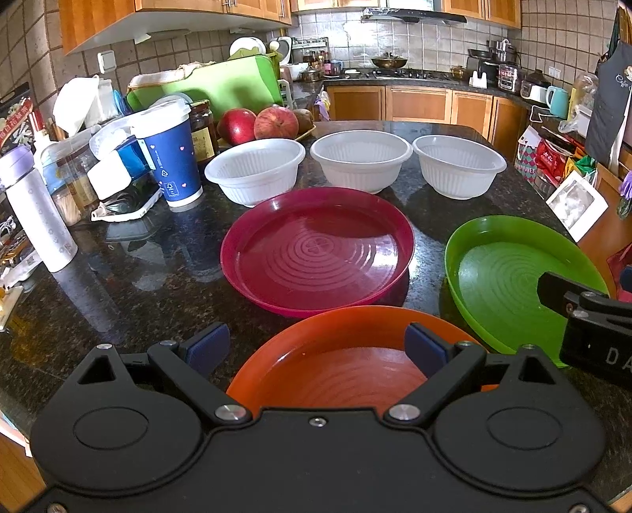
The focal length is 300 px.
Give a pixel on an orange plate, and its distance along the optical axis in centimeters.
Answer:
(348, 355), 20.3 centimeters

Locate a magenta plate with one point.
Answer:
(316, 249)

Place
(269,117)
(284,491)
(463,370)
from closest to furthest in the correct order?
(284,491)
(463,370)
(269,117)

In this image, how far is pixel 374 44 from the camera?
234.1 centimetres

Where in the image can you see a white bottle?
(38,221)

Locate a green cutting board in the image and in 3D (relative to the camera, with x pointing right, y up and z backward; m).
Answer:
(221,83), at (-0.228, 0.407, -0.576)

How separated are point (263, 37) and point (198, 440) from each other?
3005mm

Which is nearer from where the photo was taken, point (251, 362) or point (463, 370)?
point (463, 370)

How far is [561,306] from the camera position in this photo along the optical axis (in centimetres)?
11.6

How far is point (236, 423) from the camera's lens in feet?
0.184

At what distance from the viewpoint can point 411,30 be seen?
216.5cm

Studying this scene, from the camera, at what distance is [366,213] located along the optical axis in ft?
1.088

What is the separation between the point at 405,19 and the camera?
197.1cm

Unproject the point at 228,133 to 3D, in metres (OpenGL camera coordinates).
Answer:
(-0.171, 0.234, -0.502)

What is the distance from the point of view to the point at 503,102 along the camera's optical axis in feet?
6.530

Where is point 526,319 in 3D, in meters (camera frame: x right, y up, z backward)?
(0.179, -0.054, -0.205)

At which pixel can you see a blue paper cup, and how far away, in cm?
[172, 158], 34.9 cm

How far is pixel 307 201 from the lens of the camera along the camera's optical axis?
352 mm

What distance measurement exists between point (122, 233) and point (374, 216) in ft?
1.163

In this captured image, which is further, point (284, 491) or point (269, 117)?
point (269, 117)

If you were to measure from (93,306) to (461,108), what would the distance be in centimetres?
278.6

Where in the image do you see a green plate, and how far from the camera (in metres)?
(510,276), 0.242 metres

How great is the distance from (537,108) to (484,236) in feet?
7.155
